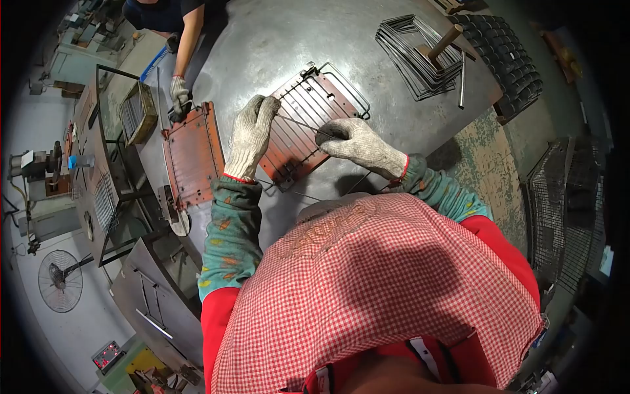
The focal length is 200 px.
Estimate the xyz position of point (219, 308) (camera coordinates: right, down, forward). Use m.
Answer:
(-0.121, 0.145, 0.222)

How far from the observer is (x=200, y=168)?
22.62 inches

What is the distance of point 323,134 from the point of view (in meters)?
0.321

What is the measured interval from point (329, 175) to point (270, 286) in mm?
400

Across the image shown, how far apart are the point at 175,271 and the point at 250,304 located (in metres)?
1.902

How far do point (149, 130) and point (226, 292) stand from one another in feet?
2.475

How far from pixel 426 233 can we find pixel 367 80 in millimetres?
491

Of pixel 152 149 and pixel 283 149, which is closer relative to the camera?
pixel 283 149

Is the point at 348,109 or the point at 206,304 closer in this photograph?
the point at 206,304

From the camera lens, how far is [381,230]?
20.4cm

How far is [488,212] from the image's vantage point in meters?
0.242

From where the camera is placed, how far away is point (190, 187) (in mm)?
590

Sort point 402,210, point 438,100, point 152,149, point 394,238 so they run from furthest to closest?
1. point 152,149
2. point 438,100
3. point 402,210
4. point 394,238

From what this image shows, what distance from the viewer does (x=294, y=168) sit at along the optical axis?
54.6cm

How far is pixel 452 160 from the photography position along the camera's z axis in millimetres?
1118

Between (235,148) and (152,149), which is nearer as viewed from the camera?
(235,148)

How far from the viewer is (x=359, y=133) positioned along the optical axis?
0.288 m

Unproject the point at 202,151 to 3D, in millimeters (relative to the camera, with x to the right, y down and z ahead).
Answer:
(-345, -154, 566)

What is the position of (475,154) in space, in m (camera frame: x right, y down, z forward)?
(1.196, -0.327, 1.070)

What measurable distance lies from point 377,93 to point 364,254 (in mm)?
495

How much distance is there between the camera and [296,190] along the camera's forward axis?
22.03 inches

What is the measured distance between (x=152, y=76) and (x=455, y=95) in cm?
126.2

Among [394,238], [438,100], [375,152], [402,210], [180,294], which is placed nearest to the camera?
[394,238]
